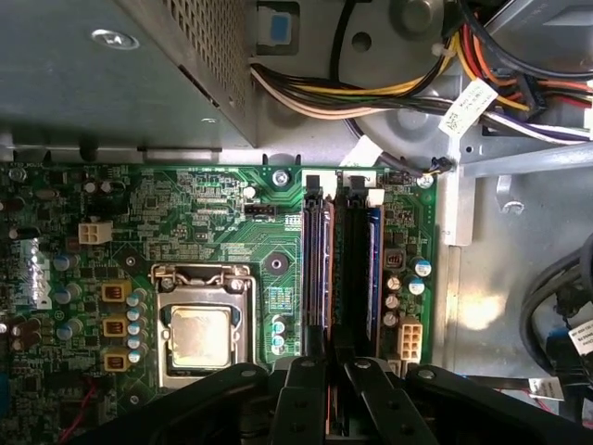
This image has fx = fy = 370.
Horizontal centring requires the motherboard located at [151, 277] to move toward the right.
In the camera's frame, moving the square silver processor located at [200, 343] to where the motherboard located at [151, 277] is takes 2.4 cm to the left, 3.4 cm up and 0.4 cm back.
